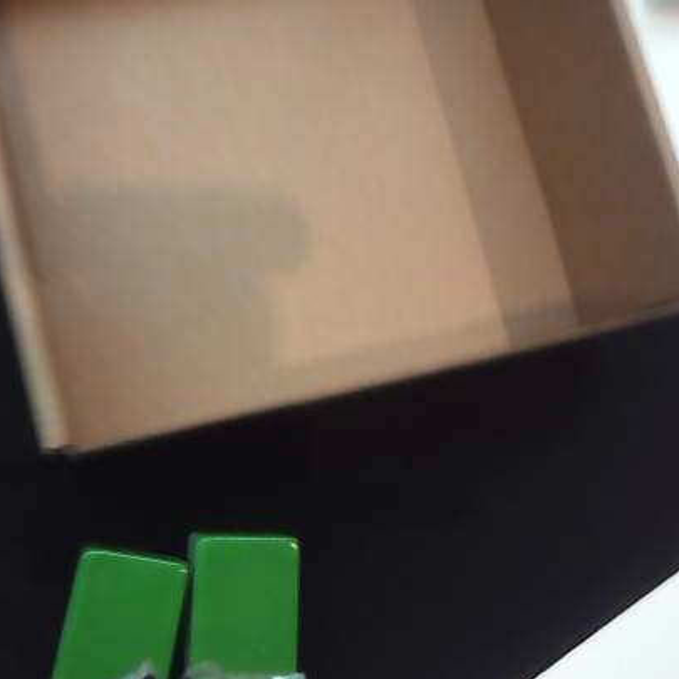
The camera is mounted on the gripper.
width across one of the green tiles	3.3 cm
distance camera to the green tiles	22.9 cm
